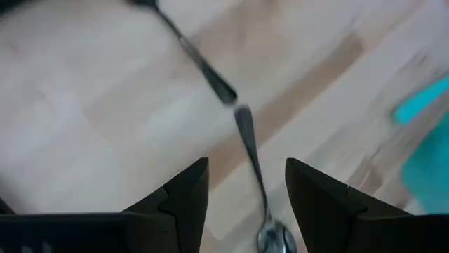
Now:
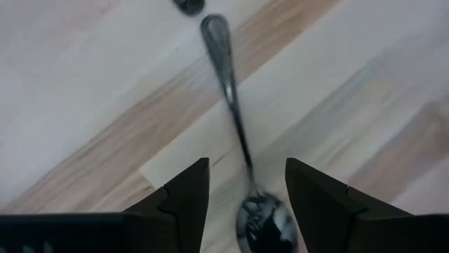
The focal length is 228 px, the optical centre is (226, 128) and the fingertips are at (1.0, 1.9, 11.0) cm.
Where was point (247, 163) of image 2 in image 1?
[264, 200]
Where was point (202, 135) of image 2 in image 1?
[234, 183]
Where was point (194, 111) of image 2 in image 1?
[229, 166]
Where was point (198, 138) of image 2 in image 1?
[231, 186]
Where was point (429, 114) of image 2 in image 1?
[366, 165]
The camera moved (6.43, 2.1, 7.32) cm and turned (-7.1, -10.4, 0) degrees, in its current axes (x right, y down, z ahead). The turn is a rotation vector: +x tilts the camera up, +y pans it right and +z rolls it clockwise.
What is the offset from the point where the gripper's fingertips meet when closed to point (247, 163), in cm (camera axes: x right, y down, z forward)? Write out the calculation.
Same point in image 1: (264, 200)
Lens distortion: small
Without the rotation = (264, 200) rotated by (7.1, 10.4, 0) degrees = (306, 173)
Shift in x = 306 - 247 = 59 px
Pixels from centre = 306 - 226 = 80 px
Depth = (focal length · move right - pixels from centre · move ahead) / shift = (228 · 6.43 - 80 · 7.32) / 59 = (1466.04 - 585.6) / 59 = 880.44 / 59 = 14.9 cm
Right of the camera = (x - centre x) · depth / focal length = (247 - 226) · 14.9 / 228 = 1.4 cm
Down from the camera = (y - centre y) · depth / focal length = (163 - 128) · 14.9 / 228 = 2.3 cm
From the fingertips = (right, down, depth) - fingertips = (1.4, 2.3, 14.9) - (1.0, 1.9, 11.0) = (0.4, 0.4, 3.9) cm
Between the fingers? no
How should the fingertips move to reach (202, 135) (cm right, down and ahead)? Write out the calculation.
Same point in image 1: (234, 183)
Lens distortion: small
Without the rotation = (234, 183) rotated by (7.1, 10.4, 0) degrees = (276, 155)
Shift in x = 276 - 202 = 74 px
Pixels from centre = 276 - 226 = 50 px
Depth = (focal length · move right - pixels from centre · move ahead) / shift = (228 · 6.43 - 50 · 7.32) / 74 = (1466.04 - 366) / 74 = 1100.04 / 74 = 14.9 cm
Right of the camera = (x - centre x) · depth / focal length = (202 - 226) · 14.9 / 228 = -1.6 cm
Down from the camera = (y - centre y) · depth / focal length = (135 - 128) · 14.9 / 228 = 0.5 cm
From the fingertips = (right, down, depth) - fingertips = (-1.6, 0.5, 14.9) - (1.0, 1.9, 11.0) = (-2.6, -1.4, 3.9) cm
Between the fingers? no
